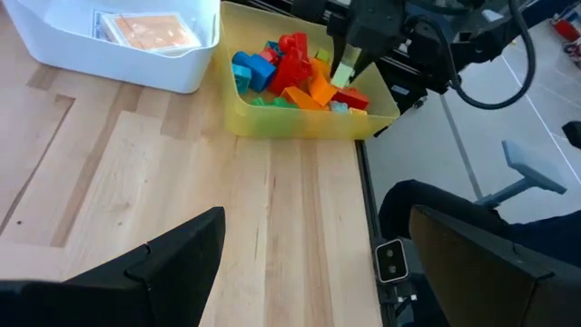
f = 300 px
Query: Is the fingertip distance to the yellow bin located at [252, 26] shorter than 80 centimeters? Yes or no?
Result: Yes.
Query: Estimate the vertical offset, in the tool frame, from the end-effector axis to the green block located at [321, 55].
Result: Up 6.1 centimeters.
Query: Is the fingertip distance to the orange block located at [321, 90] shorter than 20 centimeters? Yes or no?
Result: No.
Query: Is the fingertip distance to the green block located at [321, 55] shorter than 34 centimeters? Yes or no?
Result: No.
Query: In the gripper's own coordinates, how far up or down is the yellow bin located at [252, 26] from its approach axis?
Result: Up 10.3 centimeters.
